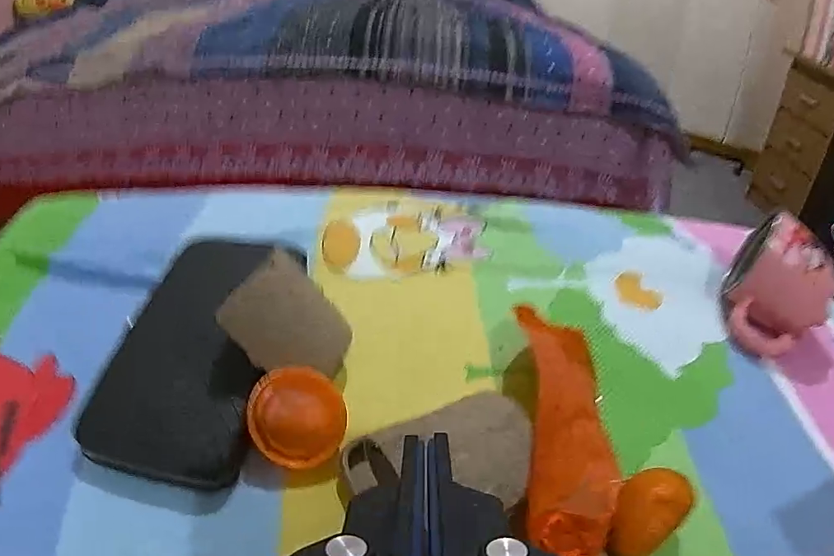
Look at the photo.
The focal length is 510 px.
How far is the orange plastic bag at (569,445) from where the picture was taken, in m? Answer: Looks like 0.172 m.
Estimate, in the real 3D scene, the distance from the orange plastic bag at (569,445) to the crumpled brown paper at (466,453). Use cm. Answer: Best guess: 3.7 cm.
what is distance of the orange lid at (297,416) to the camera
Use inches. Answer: Maybe 7.7 in.
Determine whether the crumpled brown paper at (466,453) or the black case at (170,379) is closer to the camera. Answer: The crumpled brown paper.
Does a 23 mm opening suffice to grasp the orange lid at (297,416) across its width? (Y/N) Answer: N.
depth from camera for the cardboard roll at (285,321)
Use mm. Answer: Roughly 209 mm.
